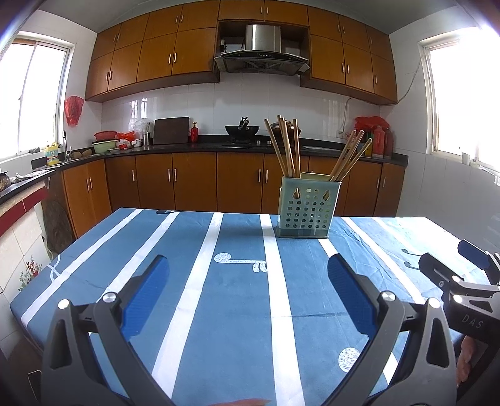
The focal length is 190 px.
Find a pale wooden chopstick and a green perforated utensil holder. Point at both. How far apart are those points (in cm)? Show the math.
Pale wooden chopstick: at (334, 172), depth ≈ 37.7 cm
Green perforated utensil holder: at (308, 199), depth ≈ 40.1 cm
Gap across the image ≈ 7.8 cm
Depth gap = 40.1 − 37.7 = 2.4 cm
Distance = √(gap across the image² + depth gap²) = √(7.8² + 2.4²) = 8.2 cm
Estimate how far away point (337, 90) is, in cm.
166.4
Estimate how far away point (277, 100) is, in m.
1.842
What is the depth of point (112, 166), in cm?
146.7
